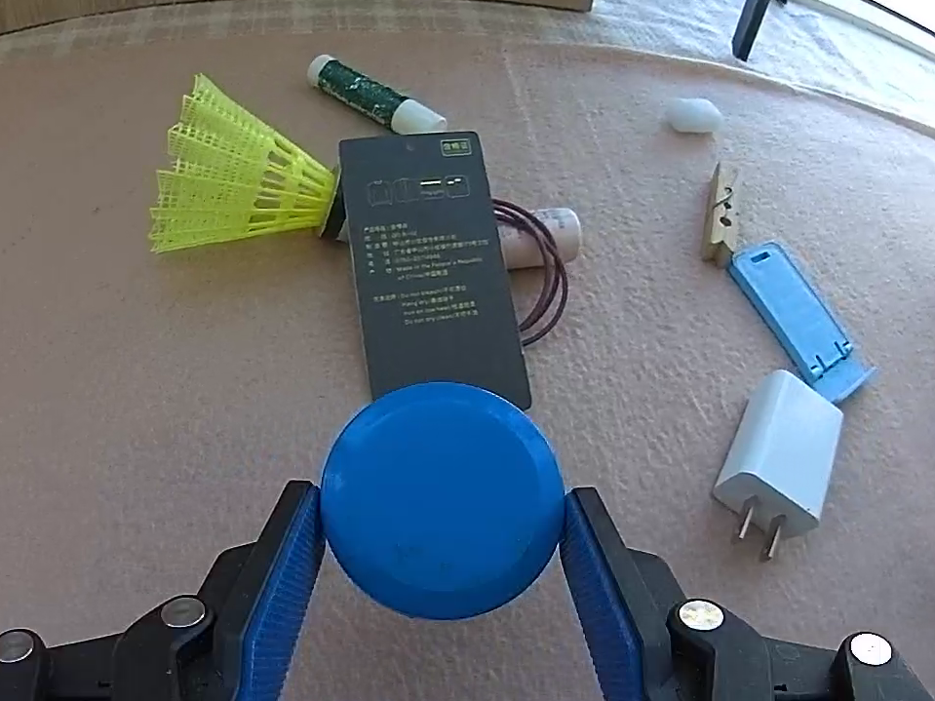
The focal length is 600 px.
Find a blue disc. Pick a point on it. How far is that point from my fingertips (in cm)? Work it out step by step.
Where the fingertips would meet: at (440, 494), depth ~ 13.1 cm
Blue disc: at (441, 489), depth ~ 11.2 cm
Ahead = object depth - fingertip depth = 11.2 - 13.1 = -1.9 cm
Right of the fingertips ~ 0.0 cm
Down from the fingertips ~ -0.6 cm
Distance = sqrt(ahead**2 + right**2 + down**2) = sqrt((-1.9)**2 + 0.0**2 + (-0.6)**2) = 2.0 cm
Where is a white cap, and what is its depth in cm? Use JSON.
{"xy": [419, 115], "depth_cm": 23.6}
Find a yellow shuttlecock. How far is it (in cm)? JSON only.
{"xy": [241, 181], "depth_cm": 17.6}
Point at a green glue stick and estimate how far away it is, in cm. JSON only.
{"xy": [338, 80], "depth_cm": 24.4}
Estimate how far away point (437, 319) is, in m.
0.19
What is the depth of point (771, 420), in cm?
17.3
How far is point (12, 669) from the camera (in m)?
0.06
